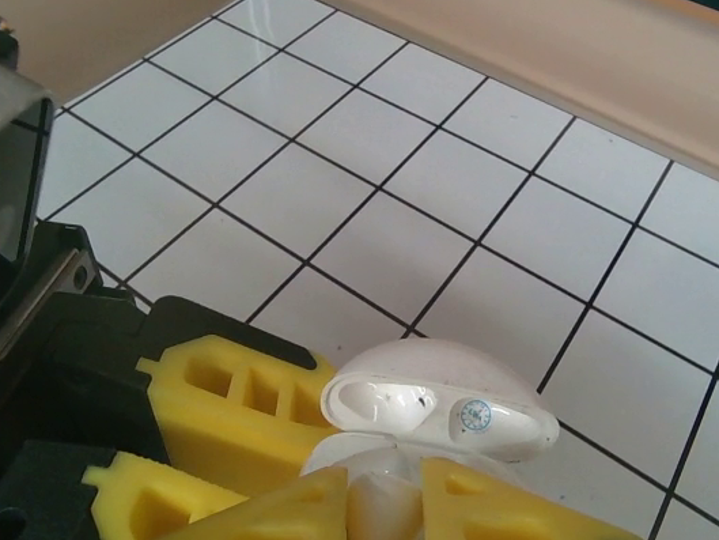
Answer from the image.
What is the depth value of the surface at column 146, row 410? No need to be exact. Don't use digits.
Eleven centimetres
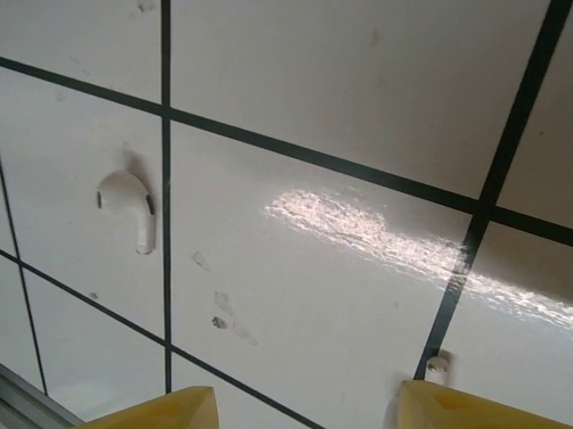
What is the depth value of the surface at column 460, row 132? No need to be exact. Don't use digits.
Ten centimetres
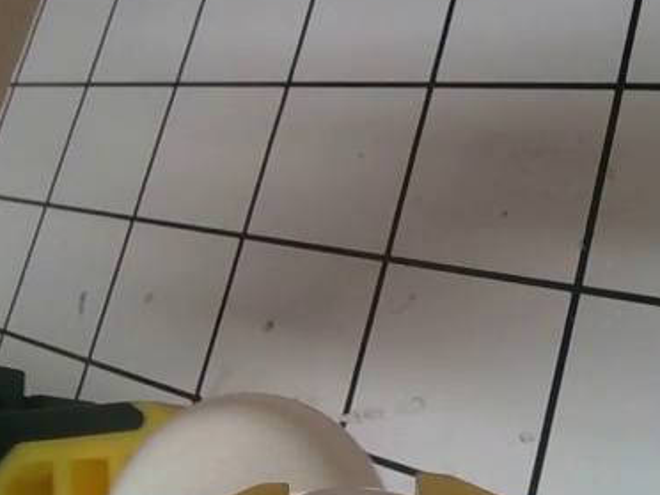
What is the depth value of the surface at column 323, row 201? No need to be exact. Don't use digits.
Forty centimetres
